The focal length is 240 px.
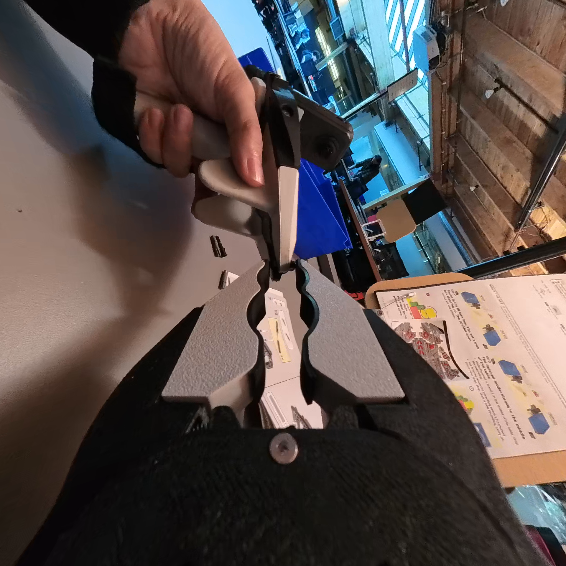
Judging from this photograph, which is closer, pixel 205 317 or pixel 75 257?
pixel 205 317

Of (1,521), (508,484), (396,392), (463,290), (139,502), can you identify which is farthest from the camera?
(463,290)

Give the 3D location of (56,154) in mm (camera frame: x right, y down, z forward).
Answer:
(-140, -80, 147)

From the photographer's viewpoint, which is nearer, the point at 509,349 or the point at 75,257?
the point at 75,257

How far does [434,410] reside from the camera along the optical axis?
0.199 ft

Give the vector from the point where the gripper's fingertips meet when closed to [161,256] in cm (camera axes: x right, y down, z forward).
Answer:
(-9.7, -0.7, 3.7)

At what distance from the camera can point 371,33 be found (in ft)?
15.750

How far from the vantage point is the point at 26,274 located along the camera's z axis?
115 millimetres

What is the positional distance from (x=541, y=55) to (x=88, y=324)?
5334mm

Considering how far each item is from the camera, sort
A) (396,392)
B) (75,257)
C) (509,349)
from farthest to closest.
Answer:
(509,349), (75,257), (396,392)

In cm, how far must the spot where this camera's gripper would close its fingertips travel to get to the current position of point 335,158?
14.5

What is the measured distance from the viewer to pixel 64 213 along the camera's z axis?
139mm

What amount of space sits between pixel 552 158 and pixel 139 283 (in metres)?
4.596

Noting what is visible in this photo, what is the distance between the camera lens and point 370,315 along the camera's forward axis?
0.091m

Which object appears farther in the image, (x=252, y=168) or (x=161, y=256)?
(x=161, y=256)

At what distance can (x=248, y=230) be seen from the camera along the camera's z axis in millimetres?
167

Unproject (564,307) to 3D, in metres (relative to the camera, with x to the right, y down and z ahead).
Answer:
(0.544, 0.047, 0.458)

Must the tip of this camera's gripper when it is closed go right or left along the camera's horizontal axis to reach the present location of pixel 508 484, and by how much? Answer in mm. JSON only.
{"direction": "right", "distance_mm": 314}

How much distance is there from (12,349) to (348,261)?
98.58 inches

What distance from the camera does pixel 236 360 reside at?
7.3 cm

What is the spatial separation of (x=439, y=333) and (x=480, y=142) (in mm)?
6556

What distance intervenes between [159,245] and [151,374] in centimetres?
14.8

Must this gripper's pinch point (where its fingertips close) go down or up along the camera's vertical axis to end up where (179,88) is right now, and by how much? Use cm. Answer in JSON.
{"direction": "up", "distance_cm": 11.6}

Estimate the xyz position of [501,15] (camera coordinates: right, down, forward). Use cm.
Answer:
(307.7, -376.1, 333.8)

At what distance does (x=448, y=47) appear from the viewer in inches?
167.44

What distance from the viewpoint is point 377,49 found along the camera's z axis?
16.268 feet
